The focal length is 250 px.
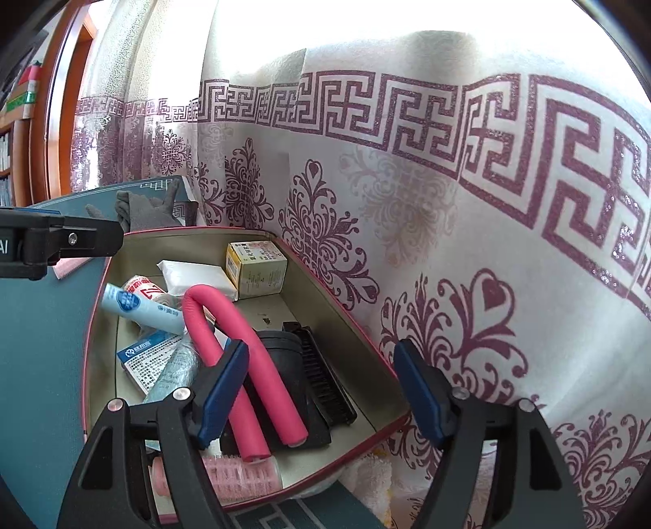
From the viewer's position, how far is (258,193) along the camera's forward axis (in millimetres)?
271

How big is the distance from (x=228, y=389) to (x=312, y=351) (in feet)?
0.396

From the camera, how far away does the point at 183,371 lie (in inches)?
4.91

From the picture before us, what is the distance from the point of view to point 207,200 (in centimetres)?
26.4

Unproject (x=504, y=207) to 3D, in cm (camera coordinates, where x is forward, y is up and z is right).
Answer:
(6.1, 2.2, 5.8)

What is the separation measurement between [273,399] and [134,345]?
0.117 meters

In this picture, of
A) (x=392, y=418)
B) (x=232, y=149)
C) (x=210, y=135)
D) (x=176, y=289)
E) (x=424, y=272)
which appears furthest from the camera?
(x=232, y=149)

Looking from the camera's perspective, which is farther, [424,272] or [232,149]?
[232,149]

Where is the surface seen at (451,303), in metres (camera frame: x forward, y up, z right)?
(0.094, -0.011, 0.055)

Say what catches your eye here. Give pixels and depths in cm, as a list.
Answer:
- tube (143, 307): 14.4 cm
- yellow box (256, 265): 23.8 cm
- pink foam rod (266, 376): 12.3 cm
- black comb (326, 383): 17.5 cm

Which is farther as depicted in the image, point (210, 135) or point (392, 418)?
point (210, 135)

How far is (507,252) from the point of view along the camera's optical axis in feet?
0.204

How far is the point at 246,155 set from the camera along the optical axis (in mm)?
283

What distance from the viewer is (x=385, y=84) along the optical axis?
0.107 m

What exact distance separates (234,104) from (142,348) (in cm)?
28.3

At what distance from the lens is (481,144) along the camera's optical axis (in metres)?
0.066

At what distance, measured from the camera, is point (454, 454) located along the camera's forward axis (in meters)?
0.046

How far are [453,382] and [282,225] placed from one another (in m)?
0.215
